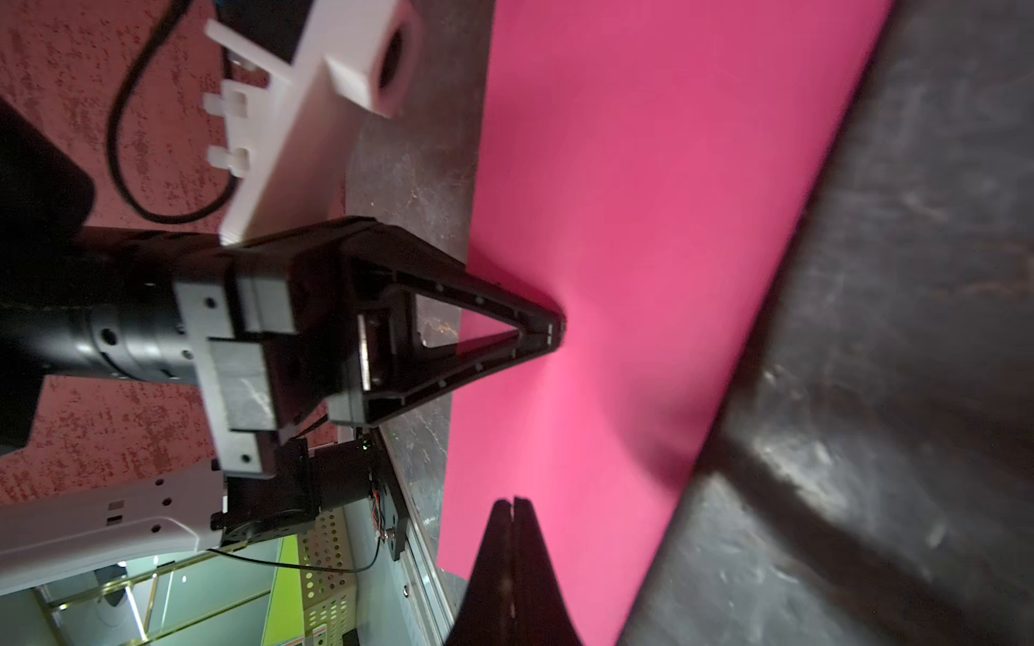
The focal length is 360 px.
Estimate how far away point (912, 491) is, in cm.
6.6
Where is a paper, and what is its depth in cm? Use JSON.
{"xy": [662, 113], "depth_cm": 9.0}
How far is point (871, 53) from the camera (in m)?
0.066
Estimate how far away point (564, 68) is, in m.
0.105
